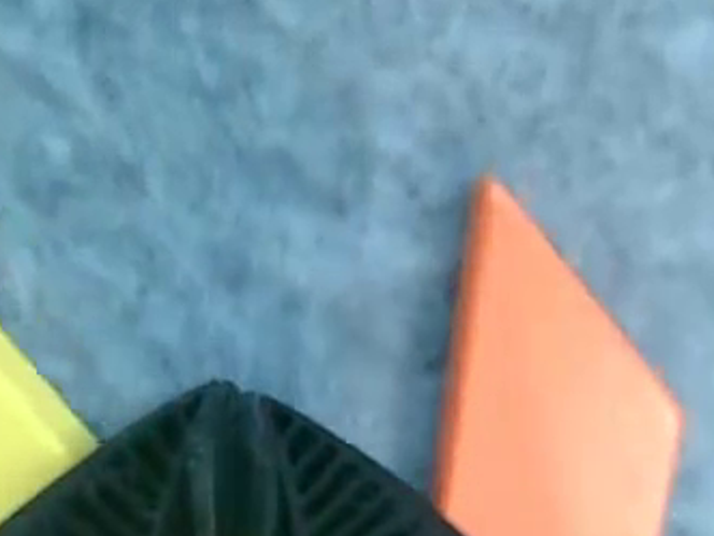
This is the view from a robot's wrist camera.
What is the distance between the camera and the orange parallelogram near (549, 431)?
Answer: 10.7 centimetres
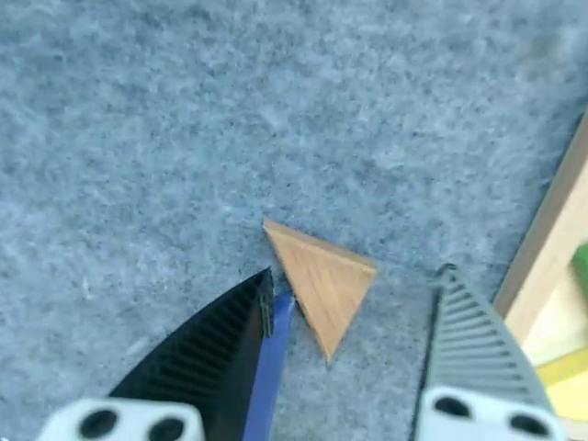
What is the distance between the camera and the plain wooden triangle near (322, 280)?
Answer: 11.3 centimetres
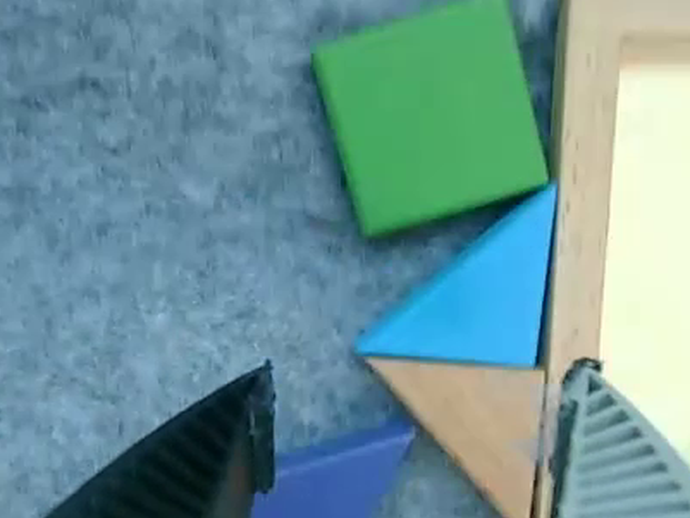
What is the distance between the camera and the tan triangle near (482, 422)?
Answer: 14.8 centimetres
